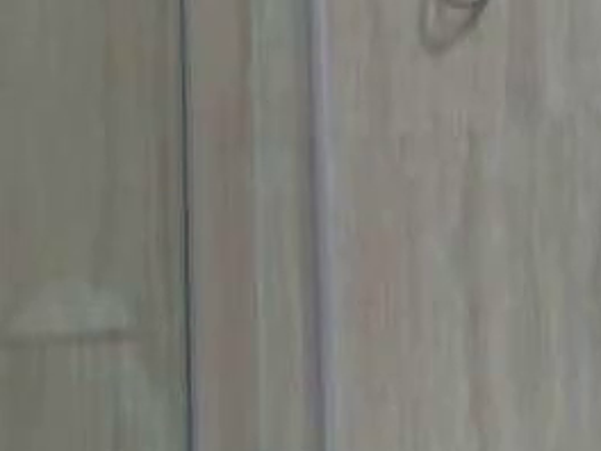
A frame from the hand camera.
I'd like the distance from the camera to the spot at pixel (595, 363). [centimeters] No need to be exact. 114 centimetres
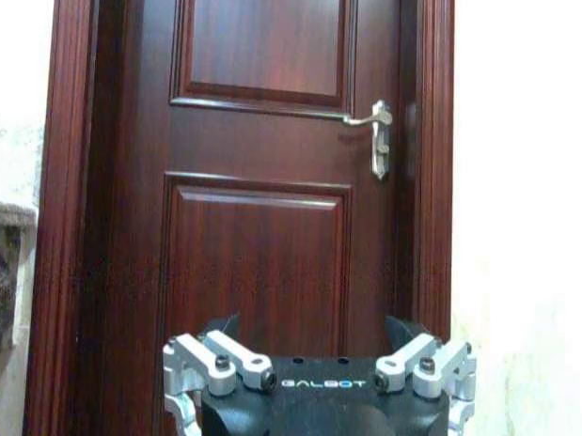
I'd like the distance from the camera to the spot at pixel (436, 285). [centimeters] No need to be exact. 61 centimetres
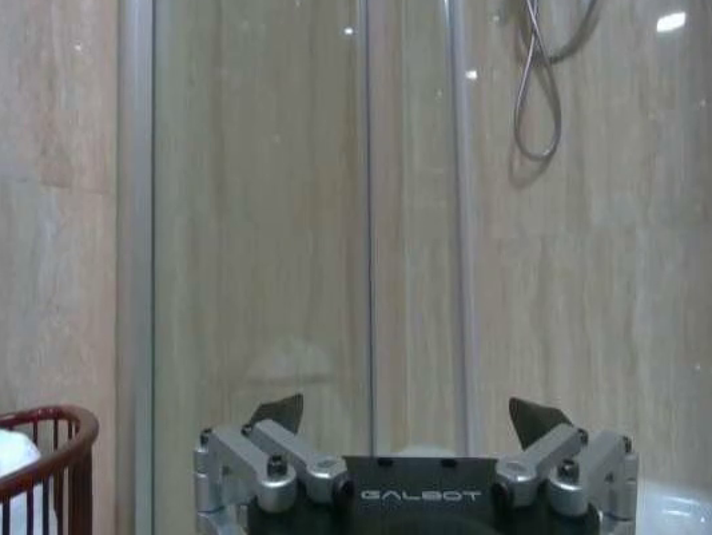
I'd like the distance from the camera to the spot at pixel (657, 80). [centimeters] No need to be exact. 97 centimetres
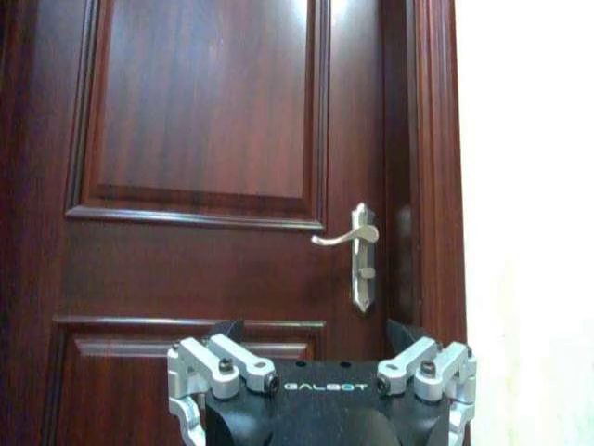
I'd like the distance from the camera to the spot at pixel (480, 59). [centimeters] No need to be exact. 51 centimetres
